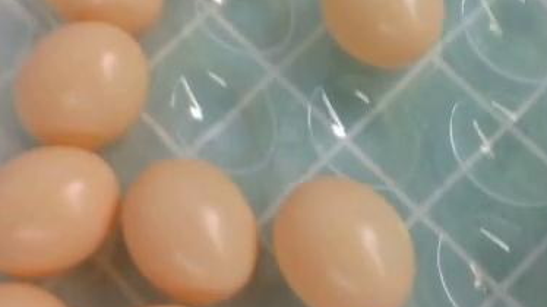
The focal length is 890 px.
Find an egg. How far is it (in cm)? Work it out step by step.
Position in the image: (344, 250)
Edges: (299, 297), (390, 206)
Apparent span = √((390 − 299)² + (297 − 206)²) = 129 px
Actual span ≈ 4.3 cm
Depth = focal length × actual span / apparent span = 890 × 4.3 / 129 = 29.7 cm
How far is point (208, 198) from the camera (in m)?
0.30
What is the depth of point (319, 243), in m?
0.29
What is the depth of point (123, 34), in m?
0.33
